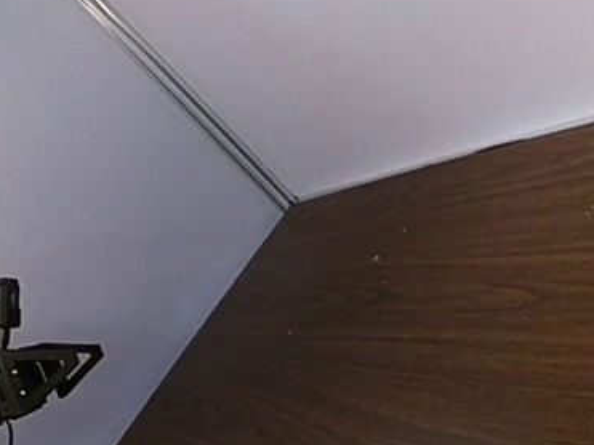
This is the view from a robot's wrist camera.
The surface at column 338, row 20 is at a depth of six hundred ninety-four millimetres.
Of the surface at column 455, row 106 and the surface at column 562, row 79, the one in front from the camera's view is the surface at column 562, row 79.
Comparing the surface at column 489, row 7 and the surface at column 82, row 58, the more distant object is the surface at column 82, row 58.
The z-distance from the camera to the surface at column 146, row 372 is eight hundred seventy millimetres.
From where the picture was taken, the surface at column 170, row 428 is about seven hundred millimetres away.
The distance of the surface at column 338, row 20 from the surface at column 455, row 106 is about one hundred ninety-three millimetres.
